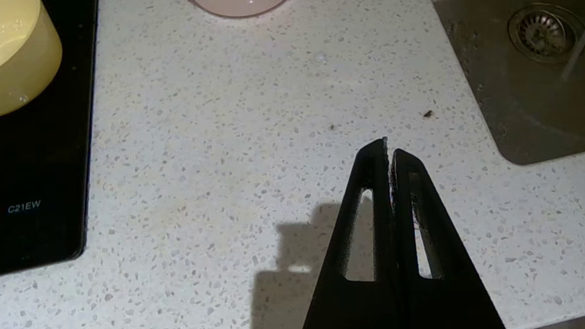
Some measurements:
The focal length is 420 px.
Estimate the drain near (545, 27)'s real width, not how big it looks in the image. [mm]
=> 103 mm
